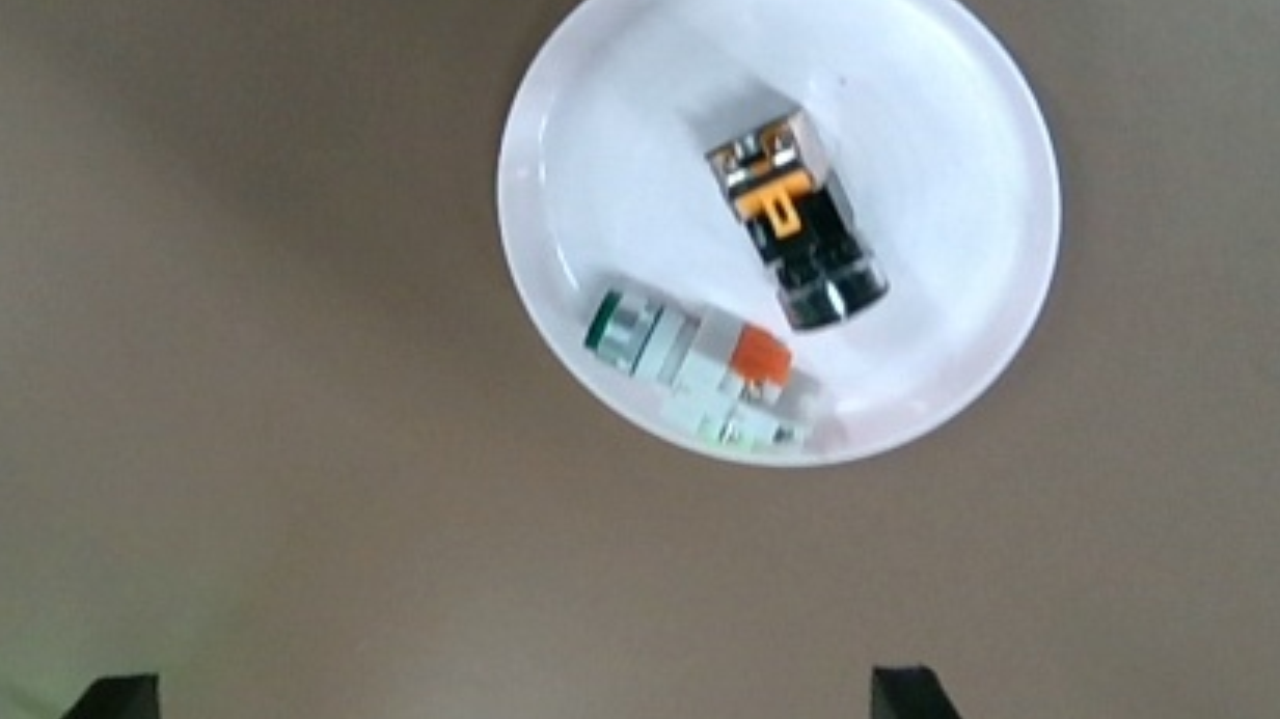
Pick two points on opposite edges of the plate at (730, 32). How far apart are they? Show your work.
Real size: about 18.3 cm
Opposite edges: (499, 200), (1060, 200)
Size in the image = 1060 - 499 = 561 px
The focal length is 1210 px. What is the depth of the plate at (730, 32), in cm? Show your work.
Distance = focal length * real size / size in the image = 1210 * 18.3 / 561 = 39.5 cm
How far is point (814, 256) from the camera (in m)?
0.379
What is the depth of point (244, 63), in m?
0.442
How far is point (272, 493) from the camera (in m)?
0.514
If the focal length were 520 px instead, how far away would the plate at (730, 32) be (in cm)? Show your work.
Distance = focal length * real size / size in the image = 520 * 18.3 / 561 = 17.0 cm
